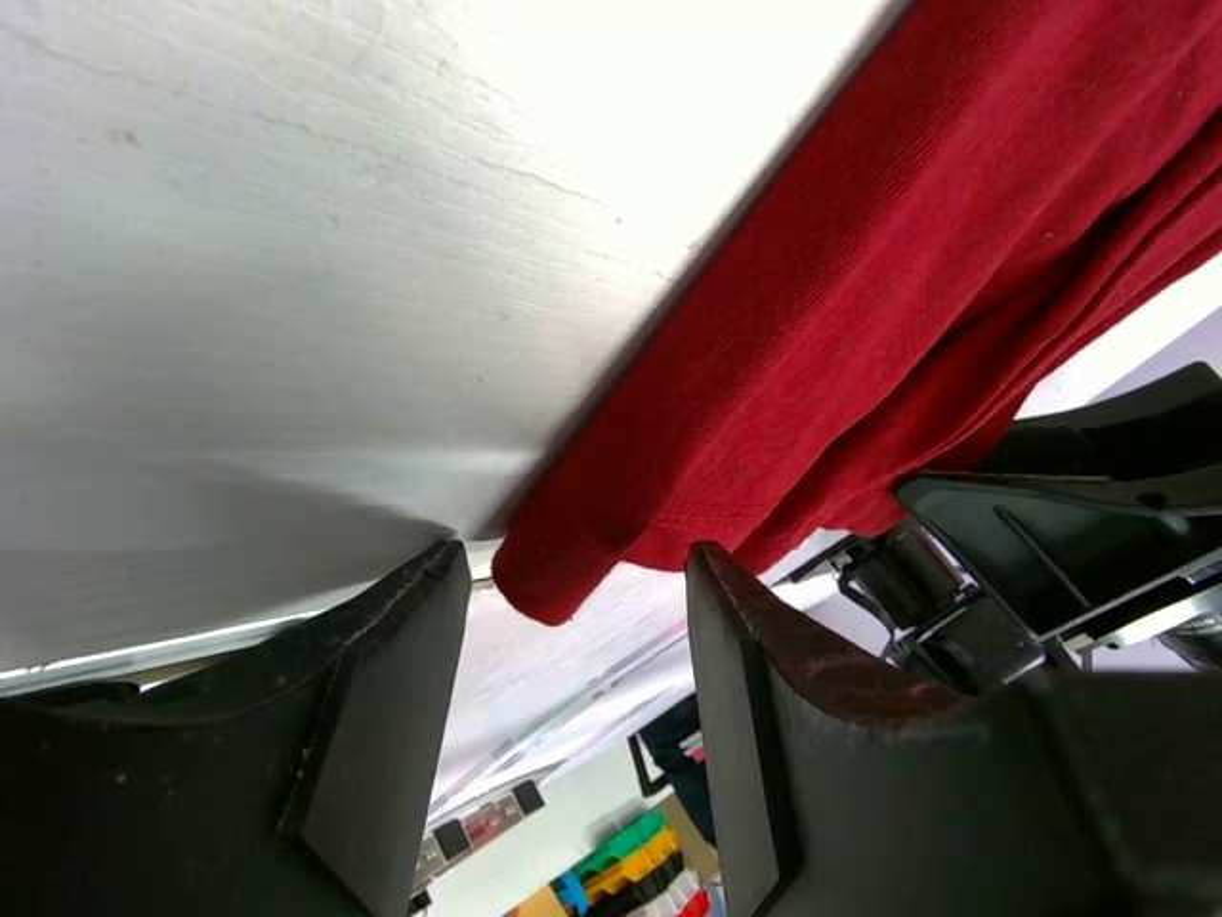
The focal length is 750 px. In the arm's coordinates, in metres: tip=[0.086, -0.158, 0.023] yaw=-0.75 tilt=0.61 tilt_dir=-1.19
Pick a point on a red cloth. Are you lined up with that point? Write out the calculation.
Red cloth: pixel (1003, 182)
Spot straight below the gripper: (569, 550)
Gap right in the picture ≈ 0.097 m
Gap up in the picture ≈ 0.041 m
Picture right, in the arm's axes = (cos(yaw), sin(yaw)) = (cos(-0.75), sin(-0.75)) = (0.732, -0.682)
Picture up, in the arm's axes = (-sin(yaw), cos(yaw)) = (0.682, 0.732)
Move = gap right × picture right + gap up × picture up = 0.097 × (0.732, -0.682) + 0.041 × (0.682, 0.732) = (0.099, -0.036) m
Target = tip + move = (0.086, -0.158) + (0.099, -0.036) = (0.185, -0.194) m
Distance to move = √(0.099² + (-0.036)²) = 0.105 m
Lined up (within 0.02 m)? 0.105 ≥ 0.02, so no
